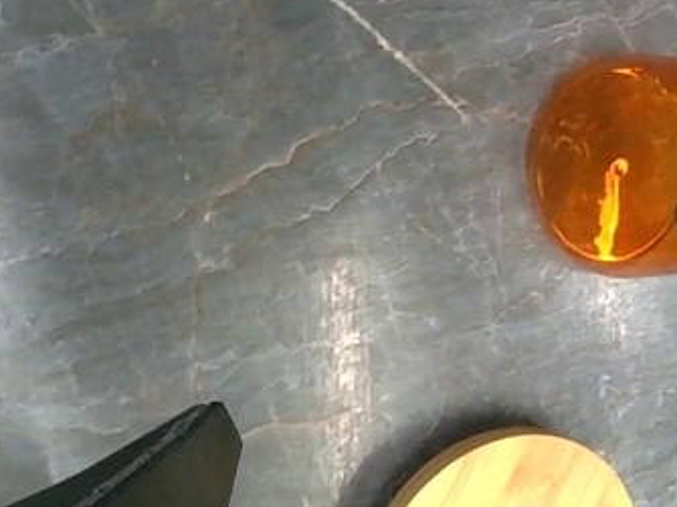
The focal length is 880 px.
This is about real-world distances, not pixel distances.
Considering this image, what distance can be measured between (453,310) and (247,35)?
0.125 m

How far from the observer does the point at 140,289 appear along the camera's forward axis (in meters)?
0.301

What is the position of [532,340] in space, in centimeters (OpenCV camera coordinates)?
(8.0, 3.6, 34.9)

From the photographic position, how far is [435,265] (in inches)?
13.09

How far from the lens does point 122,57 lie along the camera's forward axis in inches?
11.53

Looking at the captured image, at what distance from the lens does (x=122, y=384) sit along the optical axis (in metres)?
0.302

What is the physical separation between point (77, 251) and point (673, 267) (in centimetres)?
20.3

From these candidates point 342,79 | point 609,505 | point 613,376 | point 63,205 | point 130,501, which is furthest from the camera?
point 613,376

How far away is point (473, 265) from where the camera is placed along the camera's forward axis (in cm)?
33.8

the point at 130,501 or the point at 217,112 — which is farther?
the point at 217,112

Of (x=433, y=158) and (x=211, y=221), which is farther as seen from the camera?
(x=433, y=158)

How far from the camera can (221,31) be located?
301 millimetres

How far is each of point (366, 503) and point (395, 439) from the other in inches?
1.06

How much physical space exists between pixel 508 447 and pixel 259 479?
92 mm

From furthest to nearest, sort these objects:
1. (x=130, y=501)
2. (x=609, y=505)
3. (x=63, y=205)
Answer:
(x=609, y=505), (x=63, y=205), (x=130, y=501)

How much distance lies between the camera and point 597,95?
319mm

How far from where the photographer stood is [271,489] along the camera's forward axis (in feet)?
1.053

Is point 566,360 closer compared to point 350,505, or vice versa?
point 350,505

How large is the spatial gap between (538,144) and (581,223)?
0.036m

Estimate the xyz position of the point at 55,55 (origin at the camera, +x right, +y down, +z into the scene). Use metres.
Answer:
(-0.085, -0.060, 0.287)

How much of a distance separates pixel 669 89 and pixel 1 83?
21.0cm

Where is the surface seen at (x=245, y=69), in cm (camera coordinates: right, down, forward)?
(-3.0, -6.1, 30.5)

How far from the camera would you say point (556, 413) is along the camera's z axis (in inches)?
14.03
